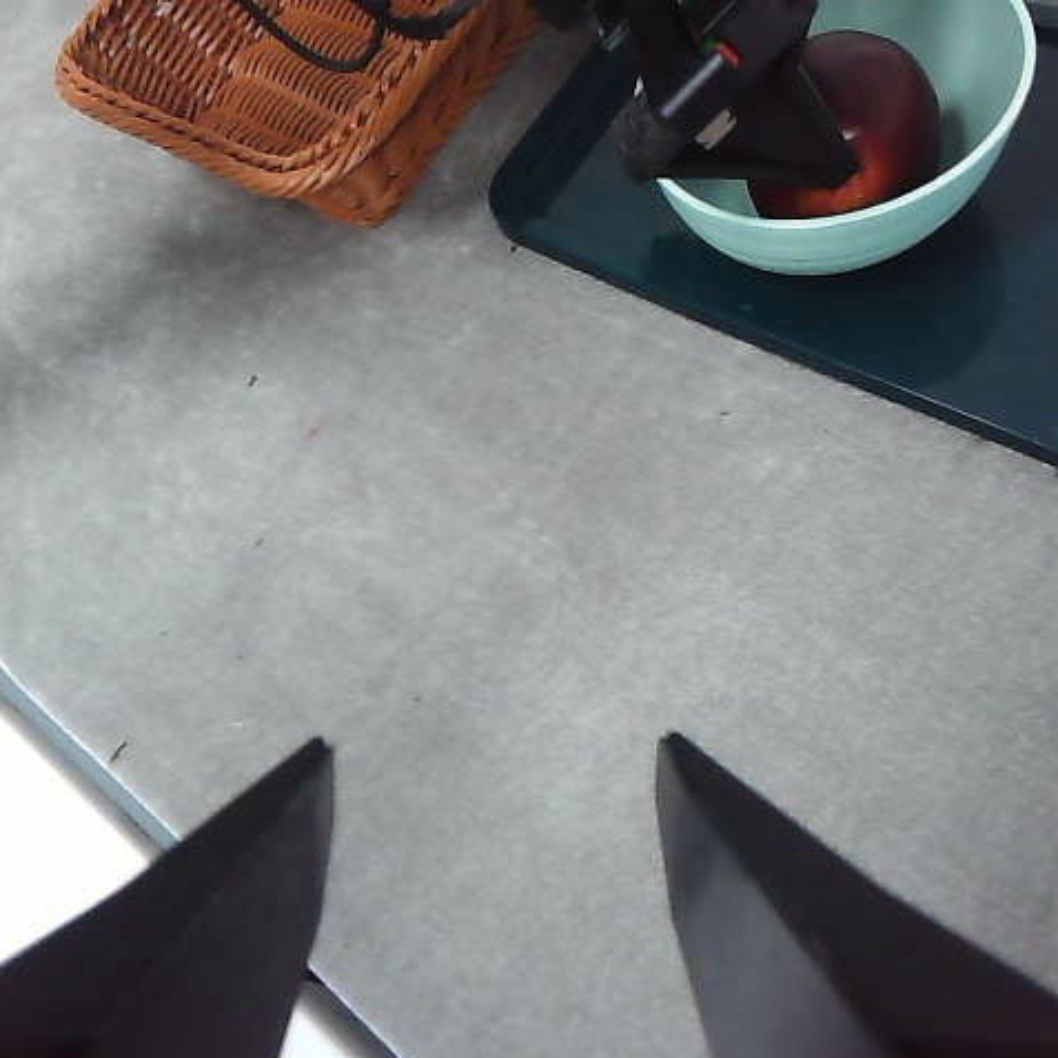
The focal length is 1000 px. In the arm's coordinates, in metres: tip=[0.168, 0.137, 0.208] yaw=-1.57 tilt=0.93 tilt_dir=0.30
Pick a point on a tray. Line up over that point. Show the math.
Tray: pixel (1005, 333)
Spot straight below the gripper: (728, 943)
Gap right in the picture ~ 0.106 m
Gap up in the picture ~ 0.177 m
Picture right, in the arm's axes = (cos(yaw), sin(yaw)) = (cos(-1.57), sin(-1.57)) = (0.001, -1.000)
Picture up, in the arm's axes = (-sin(yaw), cos(yaw)) = (1.000, 0.001)
Move = gap right * picture right + gap up * picture up = 0.106 * (0.001, -1.000) + 0.177 * (1.000, 0.001) = (0.177, -0.106) m
Target = tip + move = (0.168, 0.137) + (0.177, -0.106) = (0.345, 0.031) m
Length of the move = sqrt(0.177**2 + (-0.106)**2) = 0.206 m
Lined up before the move (within 0.02 m)? 0.206 >= 0.02, so no
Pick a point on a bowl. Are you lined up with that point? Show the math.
Bowl: pixel (872, 222)
Spot straight below the gripper: (728, 943)
Gap right in the picture ~ 0.069 m
Gap up in the picture ~ 0.187 m
Picture right, in the arm's axes = (cos(yaw), sin(yaw)) = (cos(-1.57), sin(-1.57)) = (0.001, -1.000)
Picture up, in the arm's axes = (-sin(yaw), cos(yaw)) = (1.000, 0.001)
Move = gap right * picture right + gap up * picture up = 0.069 * (0.001, -1.000) + 0.187 * (1.000, 0.001) = (0.187, -0.069) m
Target = tip + move = (0.168, 0.137) + (0.187, -0.069) = (0.355, 0.068) m
Length of the move = sqrt(0.187**2 + (-0.069)**2) = 0.199 m
Lined up (within 0.02 m)? 0.199 >= 0.02, so no
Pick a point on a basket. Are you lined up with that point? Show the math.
Basket: pixel (276, 92)
Spot straight below the gripper: (728, 943)
Gap right in the picture ~ -0.171 m
Gap up in the picture ~ 0.379 m
Picture right, in the arm's axes = (cos(yaw), sin(yaw)) = (cos(-1.57), sin(-1.57)) = (0.001, -1.000)
Picture up, in the arm's axes = (-sin(yaw), cos(yaw)) = (1.000, 0.001)
Move = gap right * picture right + gap up * picture up = -0.171 * (0.001, -1.000) + 0.379 * (1.000, 0.001) = (0.379, 0.171) m
Target = tip + move = (0.168, 0.137) + (0.379, 0.171) = (0.547, 0.308) m
Length of the move = sqrt(0.379**2 + 0.171**2) = 0.416 m
Lined up (within 0.02 m)? 0.416 >= 0.02, so no
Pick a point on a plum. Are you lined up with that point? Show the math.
Plum: pixel (883, 123)
Spot straight below the gripper: (728, 943)
Gap right in the picture ~ 0.079 m
Gap up in the picture ~ 0.226 m
Picture right, in the arm's axes = (cos(yaw), sin(yaw)) = (cos(-1.57), sin(-1.57)) = (0.001, -1.000)
Picture up, in the arm's axes = (-sin(yaw), cos(yaw)) = (1.000, 0.001)
Move = gap right * picture right + gap up * picture up = 0.079 * (0.001, -1.000) + 0.226 * (1.000, 0.001) = (0.226, -0.079) m
Target = tip + move = (0.168, 0.137) + (0.226, -0.079) = (0.394, 0.058) m
Length of the move = sqrt(0.226**2 + (-0.079)**2) = 0.239 m
Lined up (within 0.02 m)? 0.239 >= 0.02, so no
